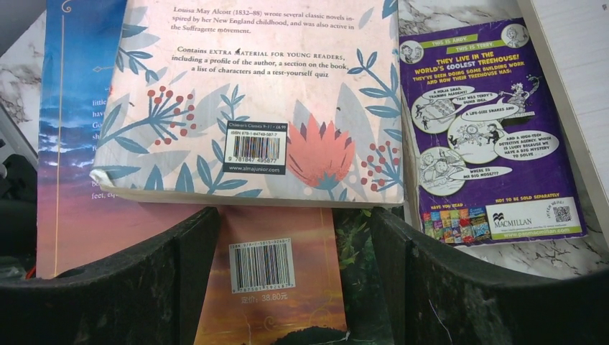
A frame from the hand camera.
Q1. In this wrist-cam shot, is the purple book at pixel column 495, row 185 right of the fingers? Write 1 for yes and 0 for no.
A1. 1

Q2. In this wrist-cam shot, is the floral book at pixel column 254, row 107 right of the fingers? Write 1 for yes and 0 for no.
A2. 0

Q3. From the fingertips, how far forward (along the gripper axis) is the purple book at pixel column 495, row 185? (in inches) Tell me briefly.
A3. Close to 3.0 inches.

Q4. After a 0.4 inches push forward along its pointing axis, is the end effector still shy of the floral book at pixel column 254, row 107? Write 1 for yes and 0 for no.
A4. 1

